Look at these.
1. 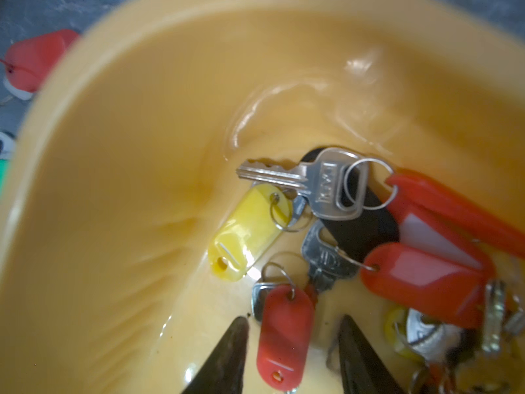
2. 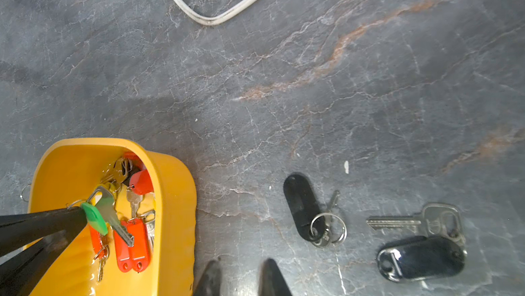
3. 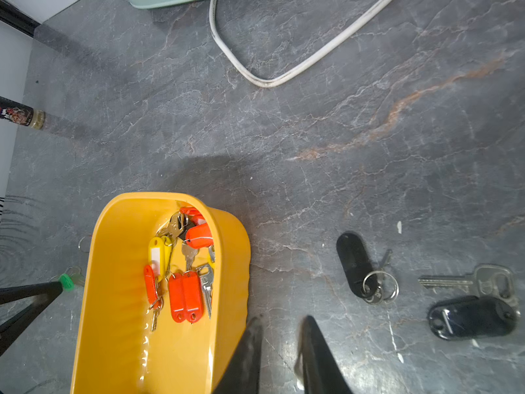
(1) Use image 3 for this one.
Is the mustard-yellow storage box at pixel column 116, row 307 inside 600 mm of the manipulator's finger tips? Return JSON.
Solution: {"value": true}
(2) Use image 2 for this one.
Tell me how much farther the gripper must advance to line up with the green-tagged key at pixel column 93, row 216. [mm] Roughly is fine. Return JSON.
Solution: {"value_mm": 80}
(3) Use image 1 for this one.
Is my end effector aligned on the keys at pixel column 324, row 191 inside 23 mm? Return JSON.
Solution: {"value": false}
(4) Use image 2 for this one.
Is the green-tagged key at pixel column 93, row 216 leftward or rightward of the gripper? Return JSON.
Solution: {"value": "left"}
